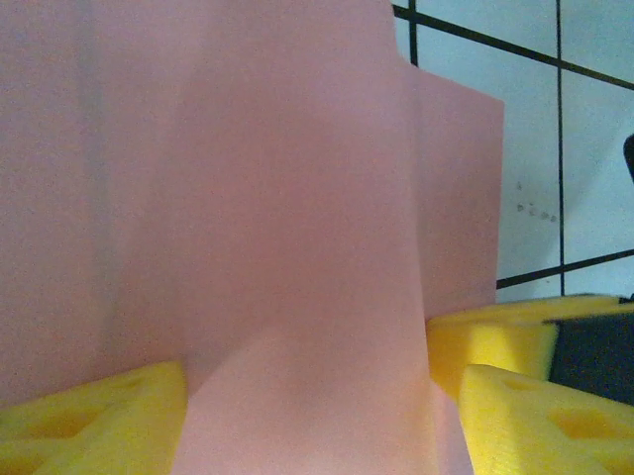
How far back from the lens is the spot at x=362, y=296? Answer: around 12.5 cm
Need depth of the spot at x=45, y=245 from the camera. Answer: around 8.0 cm
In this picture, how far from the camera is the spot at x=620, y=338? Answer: around 9.1 cm
